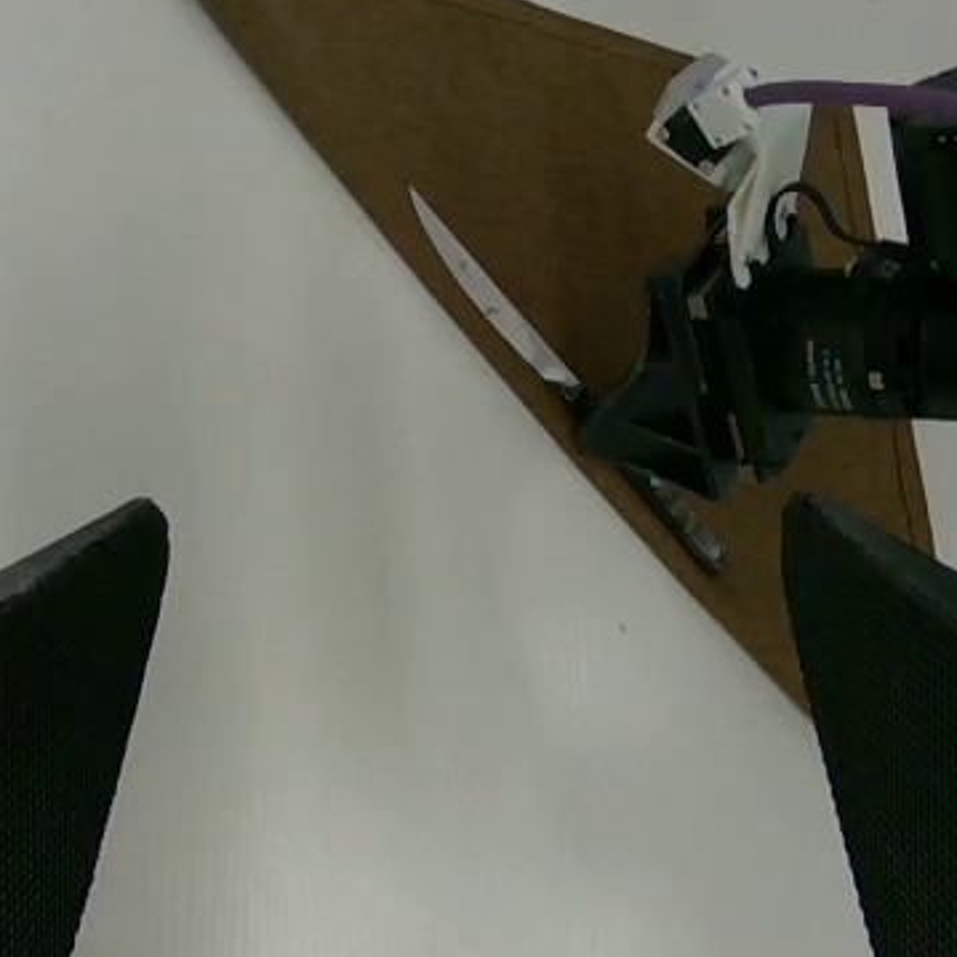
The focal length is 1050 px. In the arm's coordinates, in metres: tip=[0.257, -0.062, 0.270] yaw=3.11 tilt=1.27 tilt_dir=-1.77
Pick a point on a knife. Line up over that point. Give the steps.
Knife: at (481, 283)
Going straight down, the gripper lands at: (123, 647)
Gap right in the picture ≈ 0.141 m
Gap up in the picture ≈ 0.167 m
Picture right, in the arm's axes = (cos(yaw), sin(yaw)) = (cos(3.11), sin(3.11)) = (-1.000, 0.032)
Picture up, in the arm's axes = (-sin(yaw), cos(yaw)) = (-0.032, -1.000)
Move = gap right · picture right + gap up · picture up = 0.141 · (-1.000, 0.032) + 0.167 · (-0.032, -1.000) = (-0.146, -0.162) m
Target = tip + move = (0.257, -0.062) + (-0.146, -0.162) = (0.111, -0.224) m
Distance to move = √((-0.146)² + (-0.162)²) = 0.218 m
Lined up before moving (within 0.02 m)? 0.218 ≥ 0.02, so no
